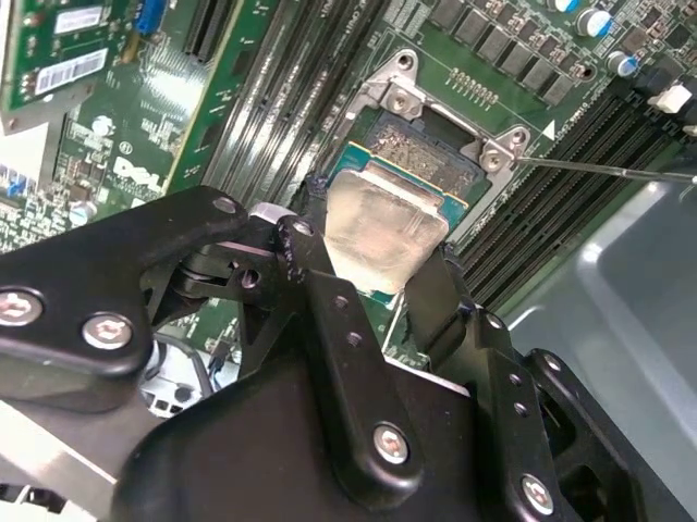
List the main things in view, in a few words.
black robotic gripper, silver-topped CPU, CPU socket, green circuit boards, memory slots, metal casing
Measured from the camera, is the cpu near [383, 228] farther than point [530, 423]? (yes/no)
yes
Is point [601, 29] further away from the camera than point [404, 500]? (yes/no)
yes
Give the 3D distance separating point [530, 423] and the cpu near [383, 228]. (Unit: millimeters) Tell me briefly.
79 millimetres or so.
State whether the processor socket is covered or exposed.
exposed
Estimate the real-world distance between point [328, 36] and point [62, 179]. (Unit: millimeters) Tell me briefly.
Somewhere around 133 millimetres.
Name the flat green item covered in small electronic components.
a circuit board (motherboard)
